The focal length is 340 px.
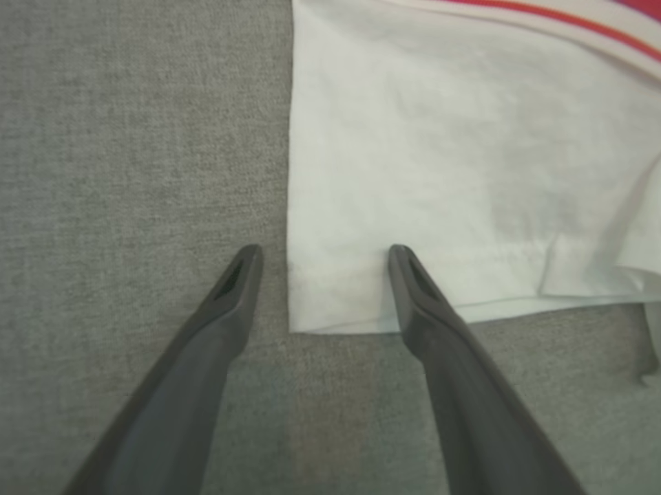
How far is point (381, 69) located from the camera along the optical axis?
0.364 ft

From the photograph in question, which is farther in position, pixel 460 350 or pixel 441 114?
pixel 441 114

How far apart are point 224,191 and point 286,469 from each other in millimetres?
79

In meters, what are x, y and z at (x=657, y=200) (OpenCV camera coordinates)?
(0.092, -0.013, 0.094)

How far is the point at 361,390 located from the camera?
3.84 inches

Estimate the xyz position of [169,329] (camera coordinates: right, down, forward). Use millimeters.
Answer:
(-43, 22, 87)

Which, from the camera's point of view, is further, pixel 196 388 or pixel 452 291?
pixel 452 291

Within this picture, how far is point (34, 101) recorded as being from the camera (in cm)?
8.9

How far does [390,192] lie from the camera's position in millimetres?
106

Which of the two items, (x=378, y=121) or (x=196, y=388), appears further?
(x=378, y=121)

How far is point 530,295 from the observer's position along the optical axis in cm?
11.1

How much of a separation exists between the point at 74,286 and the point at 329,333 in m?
0.069

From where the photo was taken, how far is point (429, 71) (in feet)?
0.363

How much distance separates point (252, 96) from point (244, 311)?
0.068 meters

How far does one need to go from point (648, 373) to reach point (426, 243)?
0.339ft

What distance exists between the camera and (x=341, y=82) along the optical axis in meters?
0.108

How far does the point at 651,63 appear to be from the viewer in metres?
0.093

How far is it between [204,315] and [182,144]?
0.172ft

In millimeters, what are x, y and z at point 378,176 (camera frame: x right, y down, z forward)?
(15, -23, 106)

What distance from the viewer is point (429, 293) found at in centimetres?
8.8
